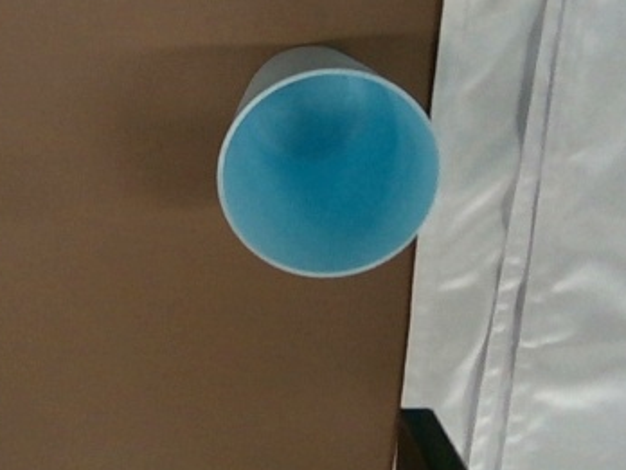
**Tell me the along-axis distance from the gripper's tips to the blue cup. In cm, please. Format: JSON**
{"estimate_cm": 15.7}

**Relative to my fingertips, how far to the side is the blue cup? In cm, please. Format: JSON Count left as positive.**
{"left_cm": -5.2}

